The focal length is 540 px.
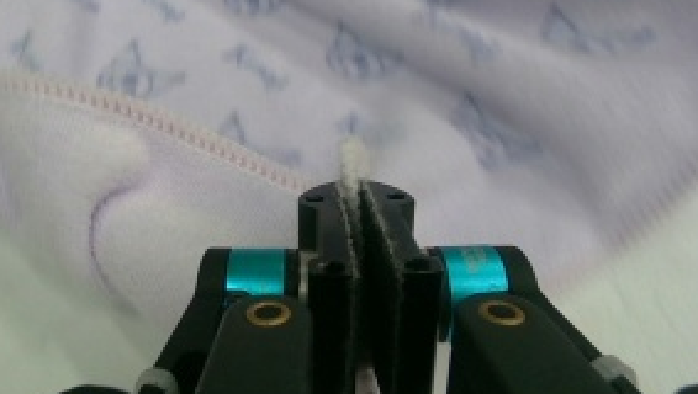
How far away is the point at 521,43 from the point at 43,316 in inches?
6.29

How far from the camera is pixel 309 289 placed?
83mm

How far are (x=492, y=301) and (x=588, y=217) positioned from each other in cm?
9.7

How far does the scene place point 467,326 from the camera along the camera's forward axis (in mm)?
72

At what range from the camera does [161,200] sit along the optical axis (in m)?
0.132

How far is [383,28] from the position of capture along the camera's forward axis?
179mm

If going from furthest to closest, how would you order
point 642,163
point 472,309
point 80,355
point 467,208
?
point 642,163 → point 467,208 → point 80,355 → point 472,309

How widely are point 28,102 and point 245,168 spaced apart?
0.067 metres

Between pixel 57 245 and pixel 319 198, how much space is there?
0.223 ft

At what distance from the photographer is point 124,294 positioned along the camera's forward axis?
12.2 centimetres

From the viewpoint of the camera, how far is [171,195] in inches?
5.23

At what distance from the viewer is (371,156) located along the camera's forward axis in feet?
0.512

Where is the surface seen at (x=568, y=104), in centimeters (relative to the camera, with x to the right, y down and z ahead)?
(6.5, -2.8, 16.9)

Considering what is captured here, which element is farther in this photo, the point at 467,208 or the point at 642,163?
the point at 642,163

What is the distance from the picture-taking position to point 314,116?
0.167 metres

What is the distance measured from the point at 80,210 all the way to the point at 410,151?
92mm

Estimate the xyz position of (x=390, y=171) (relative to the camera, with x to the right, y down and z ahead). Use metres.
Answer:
(0.011, -0.007, 0.152)

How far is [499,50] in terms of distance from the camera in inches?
6.75

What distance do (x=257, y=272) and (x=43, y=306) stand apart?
0.238 ft

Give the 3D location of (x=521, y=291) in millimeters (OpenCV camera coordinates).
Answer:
(25, 14, 82)

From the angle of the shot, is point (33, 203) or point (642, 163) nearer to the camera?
point (33, 203)

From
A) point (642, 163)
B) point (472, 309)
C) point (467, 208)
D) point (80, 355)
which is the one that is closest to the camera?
point (472, 309)

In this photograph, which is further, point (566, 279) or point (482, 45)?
point (482, 45)
